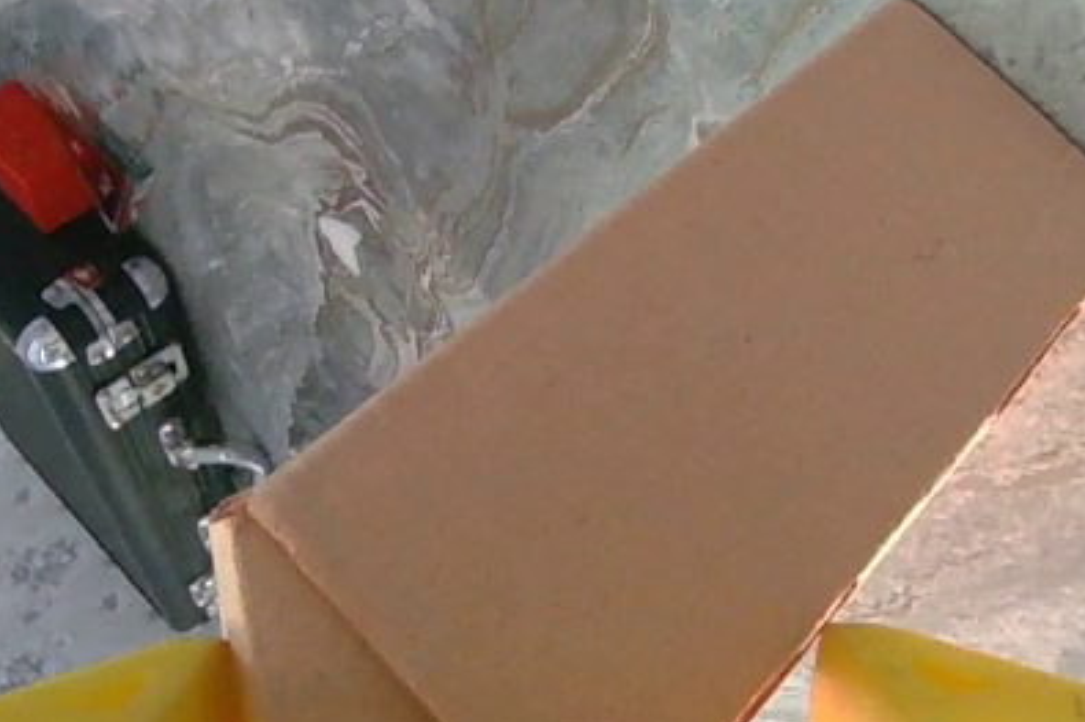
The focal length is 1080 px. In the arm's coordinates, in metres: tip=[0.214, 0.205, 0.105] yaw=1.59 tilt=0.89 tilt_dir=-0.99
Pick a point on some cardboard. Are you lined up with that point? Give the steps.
Cardboard: at (520, 599)
Going straight down, the gripper lands at: (1046, 168)
Gap right in the picture ≈ -0.004 m
Gap up in the picture ≈ 0.008 m (measured parallel to the ground, though from here the point appears below the landing spot)
Picture right, in the arm's axes = (cos(yaw), sin(yaw)) = (cos(1.59), sin(1.59)) = (-0.019, 1.000)
Picture up, in the arm's axes = (-sin(yaw), cos(yaw)) = (-1.000, -0.019)
Move = gap right · picture right + gap up · picture up = -0.004 · (-0.019, 1.000) + 0.008 · (-1.000, -0.019) = (-0.008, -0.004) m
Goal = tip + move = (0.214, 0.205) + (-0.008, -0.004) = (0.206, 0.201) m
Length of the move = √((-0.008)² + (-0.004)²) = 0.009 m
Lined up (within 0.02 m)? 0.009 < 0.02, so yes
